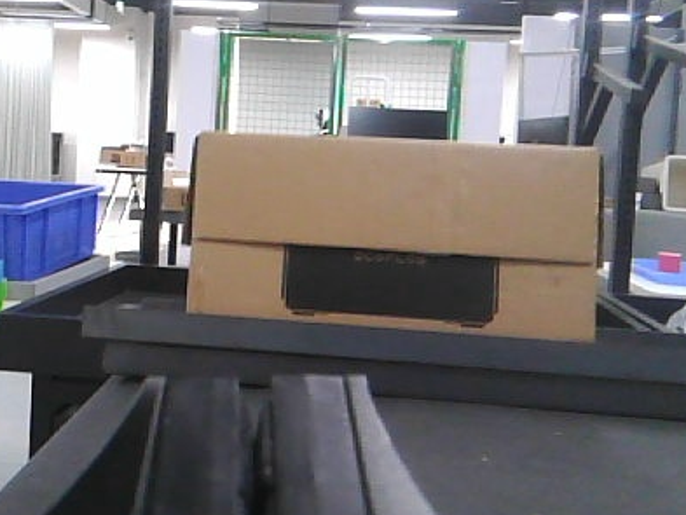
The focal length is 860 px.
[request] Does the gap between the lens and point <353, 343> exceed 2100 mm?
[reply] No
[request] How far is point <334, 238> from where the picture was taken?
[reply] Roughly 1010 mm from the viewpoint.
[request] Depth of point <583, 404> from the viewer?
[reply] Around 1004 mm.
